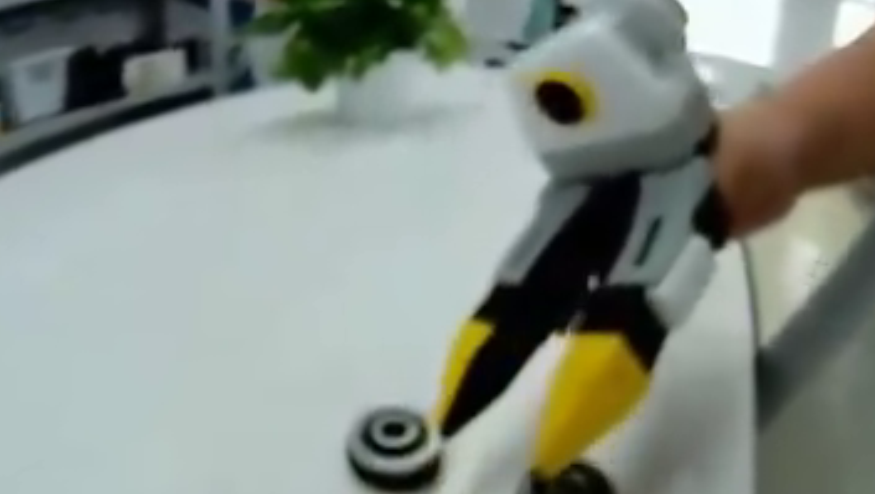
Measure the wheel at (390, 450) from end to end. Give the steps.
Actual span ≈ 4.0 cm
Endpoints: (348, 450), (439, 450)
Span in the image = 439 − 348 = 91 px
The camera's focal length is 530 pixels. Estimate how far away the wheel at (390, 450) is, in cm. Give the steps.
Depth = focal length × actual span / span in the image = 530 × 4.0 / 91 = 23.3 cm
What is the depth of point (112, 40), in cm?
186.8
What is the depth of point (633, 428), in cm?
26.5
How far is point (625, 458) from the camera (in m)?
0.246
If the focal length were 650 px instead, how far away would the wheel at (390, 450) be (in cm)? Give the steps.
Depth = focal length × actual span / span in the image = 650 × 4.0 / 91 = 28.6 cm
